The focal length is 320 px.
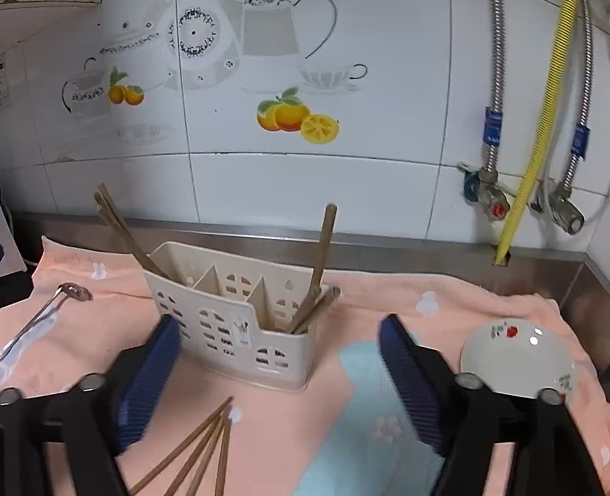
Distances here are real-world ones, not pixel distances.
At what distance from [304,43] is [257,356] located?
1.156ft

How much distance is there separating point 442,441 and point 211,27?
418 millimetres

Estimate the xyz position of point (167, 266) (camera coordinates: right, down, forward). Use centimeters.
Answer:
(-16.6, 2.3, 36.0)

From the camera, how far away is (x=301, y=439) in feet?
0.990

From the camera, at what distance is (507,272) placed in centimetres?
40.6

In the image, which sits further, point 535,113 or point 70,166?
point 70,166

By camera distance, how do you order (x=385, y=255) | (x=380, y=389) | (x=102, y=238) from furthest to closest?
1. (x=102, y=238)
2. (x=385, y=255)
3. (x=380, y=389)

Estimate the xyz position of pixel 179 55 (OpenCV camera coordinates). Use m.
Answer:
(-0.153, -0.241, 0.323)

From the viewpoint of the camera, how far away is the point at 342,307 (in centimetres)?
46.1

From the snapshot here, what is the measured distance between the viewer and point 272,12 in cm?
28.8

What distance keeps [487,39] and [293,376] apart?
17.93 inches

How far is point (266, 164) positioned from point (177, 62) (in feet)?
0.593

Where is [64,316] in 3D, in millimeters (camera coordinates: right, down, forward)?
(-395, 119, 408)

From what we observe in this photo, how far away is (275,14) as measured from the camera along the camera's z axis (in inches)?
11.41

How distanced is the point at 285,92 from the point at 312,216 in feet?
0.552

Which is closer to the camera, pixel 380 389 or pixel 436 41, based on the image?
pixel 436 41

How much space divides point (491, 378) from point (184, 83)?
0.553 meters

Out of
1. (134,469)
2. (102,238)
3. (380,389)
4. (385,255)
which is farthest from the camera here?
(102,238)

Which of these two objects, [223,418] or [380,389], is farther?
[380,389]

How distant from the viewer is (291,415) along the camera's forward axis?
327mm

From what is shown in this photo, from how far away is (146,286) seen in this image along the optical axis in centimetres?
46.2

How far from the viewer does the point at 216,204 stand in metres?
0.438

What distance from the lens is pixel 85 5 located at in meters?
0.257
